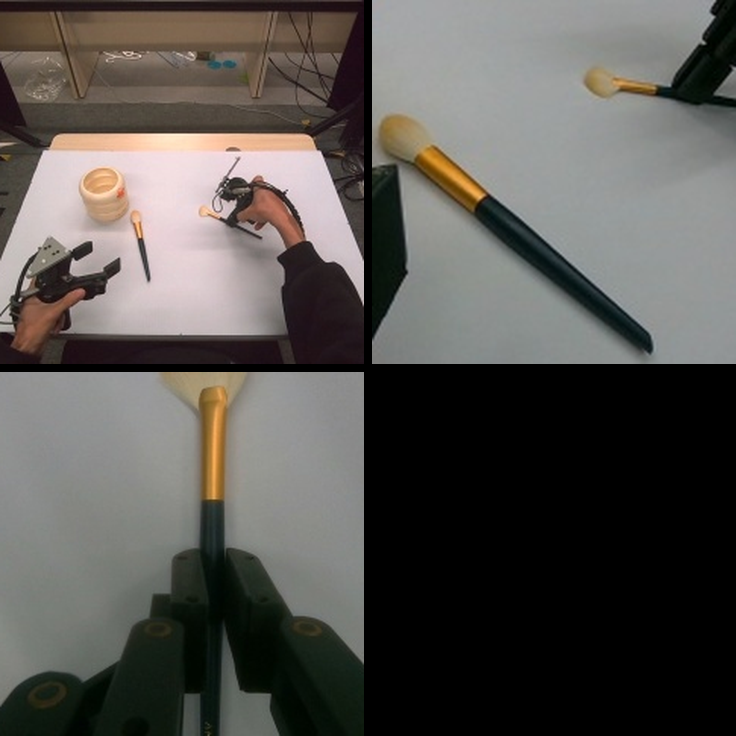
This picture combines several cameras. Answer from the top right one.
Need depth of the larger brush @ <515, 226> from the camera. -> 23.5 cm.
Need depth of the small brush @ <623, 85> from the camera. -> 37.7 cm.
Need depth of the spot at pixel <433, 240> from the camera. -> 23.3 cm.
